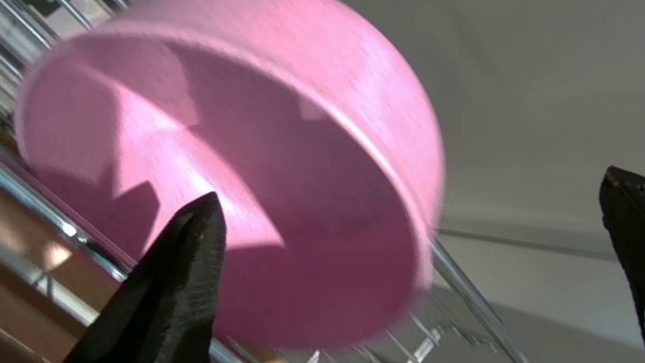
**Question:** Distance of the point at [35, 289] from the lens? No need to be exact.
**Answer:** around 0.15 m

**Question:** Which is at less depth: the point at [250, 2] or the point at [40, 231]?
**Answer:** the point at [250, 2]

**Question:** For this image, determine the depth of the point at [47, 254]. No need to be exact.
**Answer:** around 0.15 m

**Question:** what depth is the point at [107, 276] at
No need to be exact.
**Answer:** around 0.15 m

**Question:** Please report the distance between the lens and the point at [5, 255]. No need to be exact.
**Answer:** around 0.14 m

**Question:** is the point at [281, 2] closer than 0.3 m to the camera
Return a boolean.
**Answer:** true

